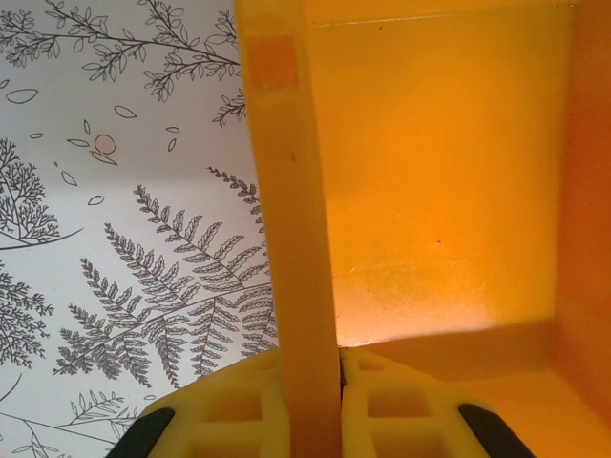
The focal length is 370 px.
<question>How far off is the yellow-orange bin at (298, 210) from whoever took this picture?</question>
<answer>Roughly 5.8 cm.</answer>
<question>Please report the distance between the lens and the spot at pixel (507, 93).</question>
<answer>Roughly 13.3 cm.</answer>
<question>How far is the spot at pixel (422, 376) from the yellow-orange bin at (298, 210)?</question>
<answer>Roughly 4.3 cm.</answer>
